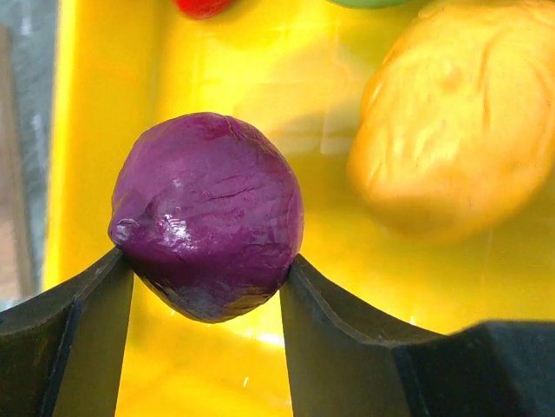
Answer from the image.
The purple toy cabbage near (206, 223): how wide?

That'd be about 0.068 meters.

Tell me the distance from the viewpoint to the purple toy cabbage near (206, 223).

0.109 meters from the camera.

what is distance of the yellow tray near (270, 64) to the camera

It's 0.198 meters away.

